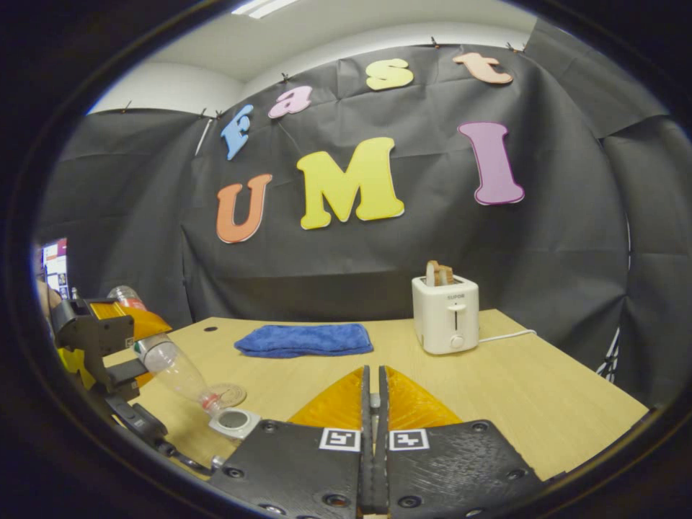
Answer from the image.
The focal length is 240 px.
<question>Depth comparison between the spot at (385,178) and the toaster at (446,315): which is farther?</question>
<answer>The spot at (385,178).</answer>
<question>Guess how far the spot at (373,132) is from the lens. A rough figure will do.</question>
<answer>71 centimetres.</answer>
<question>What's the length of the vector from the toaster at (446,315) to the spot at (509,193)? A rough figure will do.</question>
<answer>44 centimetres.</answer>
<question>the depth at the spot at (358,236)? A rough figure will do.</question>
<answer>72 centimetres.</answer>
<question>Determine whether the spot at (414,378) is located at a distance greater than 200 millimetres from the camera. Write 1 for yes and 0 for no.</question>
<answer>1</answer>
